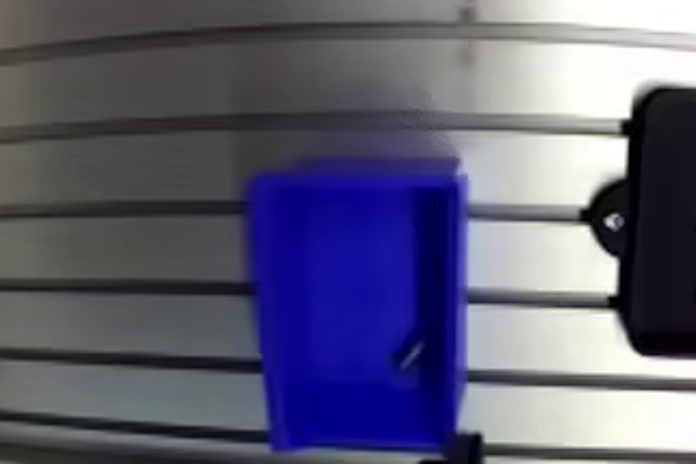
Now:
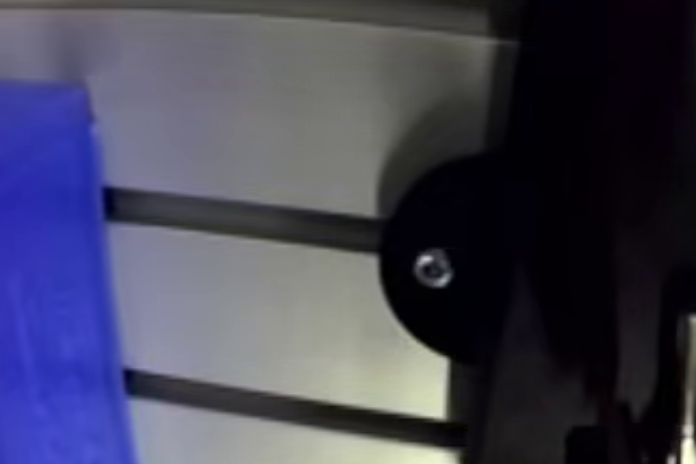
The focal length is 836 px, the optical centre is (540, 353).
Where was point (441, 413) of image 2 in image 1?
[613, 289]
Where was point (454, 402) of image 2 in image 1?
[619, 281]
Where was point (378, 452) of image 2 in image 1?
[584, 315]
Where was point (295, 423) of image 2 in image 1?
[547, 306]
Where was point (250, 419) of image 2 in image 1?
[525, 307]
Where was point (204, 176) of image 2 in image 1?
[513, 196]
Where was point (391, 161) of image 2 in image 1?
[590, 185]
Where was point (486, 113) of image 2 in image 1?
[625, 164]
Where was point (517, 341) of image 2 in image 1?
[643, 250]
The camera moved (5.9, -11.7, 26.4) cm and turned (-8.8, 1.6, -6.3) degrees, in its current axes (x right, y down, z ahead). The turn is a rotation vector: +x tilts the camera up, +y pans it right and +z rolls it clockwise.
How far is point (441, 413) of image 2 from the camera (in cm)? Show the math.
Same point in image 1: (613, 289)
Lens distortion: small
Corrected for the turn = (613, 289) rotated by (8.8, -1.6, 6.3) degrees = (605, 165)
Parallax in y = 165 - 413 = -248 px
Pixels from centre = 165 - 353 = -188 px
Depth = (focal length * move down - pixels from centre * move ahead) / parallax = (836 * (-11.7) - (-188) * 26.4) / (-248) = (-9781.2 - (-4963.2)) / (-248) = -4818 / (-248) = 19.4 cm
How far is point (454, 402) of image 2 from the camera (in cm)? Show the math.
Same point in image 1: (619, 281)
Lens distortion: small
Corrected for the turn = (619, 281) rotated by (8.8, -1.6, 6.3) degrees = (612, 158)
Parallax in y = 158 - 402 = -244 px
Pixels from centre = 158 - 353 = -195 px
Depth = (focal length * move down - pixels from centre * move ahead) / parallax = (836 * (-11.7) - (-195) * 26.4) / (-244) = (-9781.2 - (-5148)) / (-244) = -4633.2 / (-244) = 19.0 cm
